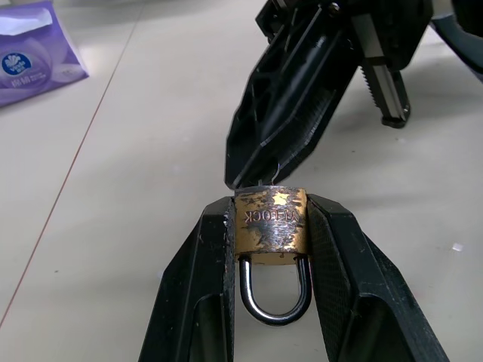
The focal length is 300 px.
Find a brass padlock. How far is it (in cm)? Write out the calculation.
Location: (270, 229)
Edges: (269, 186), (276, 324)
Size in pixels = sqrt((276 - 269)^2 + (324 - 186)^2) = 138 px
Actual size: about 4.1 cm
Distance = focal length * actual size / size in pixels = 300 * 4.1 / 138 = 8.9 cm
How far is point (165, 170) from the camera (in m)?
0.245
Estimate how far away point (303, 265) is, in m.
0.090
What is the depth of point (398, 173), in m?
0.213
